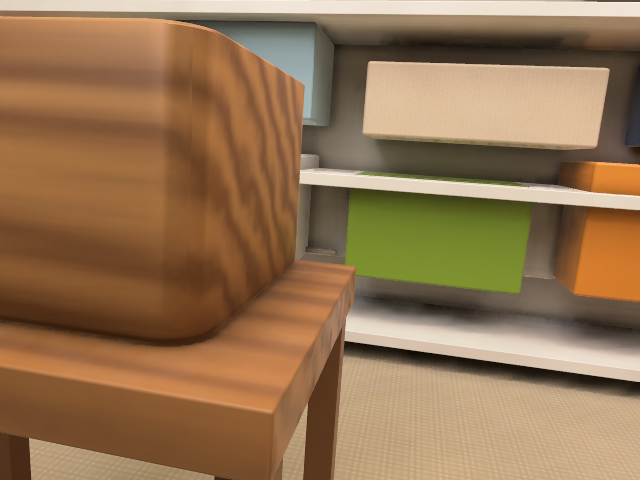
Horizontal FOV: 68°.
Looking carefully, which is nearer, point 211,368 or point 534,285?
point 211,368

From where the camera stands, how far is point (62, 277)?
0.927ft

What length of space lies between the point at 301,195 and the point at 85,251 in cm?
105.4

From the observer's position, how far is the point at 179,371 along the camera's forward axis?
0.25m

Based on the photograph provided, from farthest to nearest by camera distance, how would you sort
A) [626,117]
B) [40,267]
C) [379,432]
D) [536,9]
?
[626,117], [536,9], [379,432], [40,267]

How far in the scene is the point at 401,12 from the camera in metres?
1.09

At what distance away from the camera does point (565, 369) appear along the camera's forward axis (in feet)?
3.77

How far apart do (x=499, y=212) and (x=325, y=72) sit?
61.4 cm

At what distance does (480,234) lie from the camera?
3.911ft

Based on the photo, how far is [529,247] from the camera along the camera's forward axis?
1.34m

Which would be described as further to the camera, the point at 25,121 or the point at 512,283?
the point at 512,283

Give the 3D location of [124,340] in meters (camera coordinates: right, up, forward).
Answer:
(-0.117, -0.060, 0.285)

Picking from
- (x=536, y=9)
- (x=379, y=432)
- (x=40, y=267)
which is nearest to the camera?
(x=40, y=267)

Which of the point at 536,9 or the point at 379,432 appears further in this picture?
the point at 536,9

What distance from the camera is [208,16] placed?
1.21 m

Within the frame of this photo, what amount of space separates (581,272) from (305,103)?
0.79 m

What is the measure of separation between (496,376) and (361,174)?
0.62 meters

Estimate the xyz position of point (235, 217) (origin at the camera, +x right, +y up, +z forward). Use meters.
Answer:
(-0.055, 0.015, 0.312)

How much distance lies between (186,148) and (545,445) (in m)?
0.96

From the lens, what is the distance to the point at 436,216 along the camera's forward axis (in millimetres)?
1206

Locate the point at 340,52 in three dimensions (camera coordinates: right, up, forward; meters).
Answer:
(0.062, 0.564, 1.435)

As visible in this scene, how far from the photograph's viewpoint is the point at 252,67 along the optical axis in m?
0.32

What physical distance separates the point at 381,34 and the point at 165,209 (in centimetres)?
117.4
